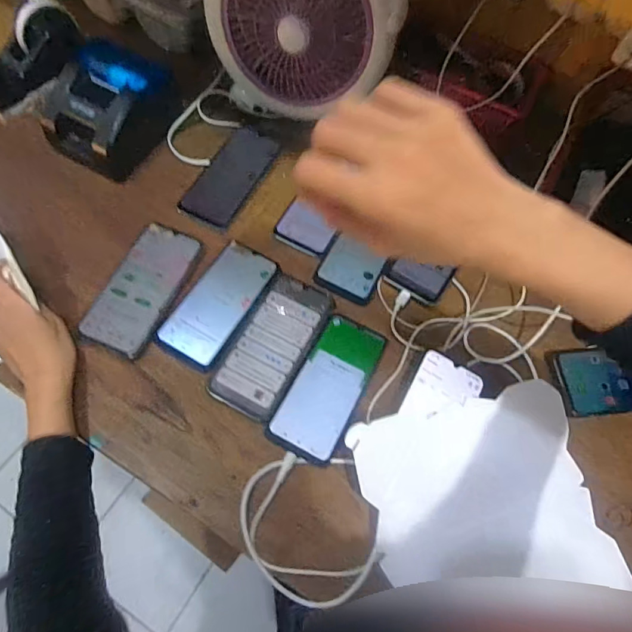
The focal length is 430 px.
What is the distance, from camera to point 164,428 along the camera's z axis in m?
0.458

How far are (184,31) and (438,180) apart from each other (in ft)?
1.994

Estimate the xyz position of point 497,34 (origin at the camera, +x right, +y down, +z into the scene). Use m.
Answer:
(0.271, -0.419, 0.641)

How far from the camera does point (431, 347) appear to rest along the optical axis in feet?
1.655

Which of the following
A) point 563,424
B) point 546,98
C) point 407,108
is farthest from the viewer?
point 546,98

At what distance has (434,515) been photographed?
43.0 cm

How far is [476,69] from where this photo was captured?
26.20 inches

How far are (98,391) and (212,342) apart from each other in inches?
5.15

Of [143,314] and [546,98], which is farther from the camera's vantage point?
[546,98]

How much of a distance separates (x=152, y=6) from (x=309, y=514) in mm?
702

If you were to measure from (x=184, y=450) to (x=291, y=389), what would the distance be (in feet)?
0.421

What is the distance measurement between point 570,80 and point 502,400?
480 millimetres

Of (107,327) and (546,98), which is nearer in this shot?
(107,327)

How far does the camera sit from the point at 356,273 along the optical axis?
1.756 ft

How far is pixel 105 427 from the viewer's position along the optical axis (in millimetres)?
453

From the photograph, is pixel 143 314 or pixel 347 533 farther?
pixel 143 314

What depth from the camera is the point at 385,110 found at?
217 millimetres

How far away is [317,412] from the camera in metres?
0.462

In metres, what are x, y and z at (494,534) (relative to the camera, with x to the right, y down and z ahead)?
(0.181, 0.221, 0.435)

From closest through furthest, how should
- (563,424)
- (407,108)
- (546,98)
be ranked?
(407,108)
(563,424)
(546,98)

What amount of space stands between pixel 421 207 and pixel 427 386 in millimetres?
299

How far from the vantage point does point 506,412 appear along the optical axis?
0.459 m

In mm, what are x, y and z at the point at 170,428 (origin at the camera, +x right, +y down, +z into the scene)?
(-155, 120, 458)
